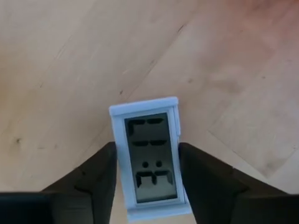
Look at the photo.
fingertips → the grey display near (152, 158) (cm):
0.6
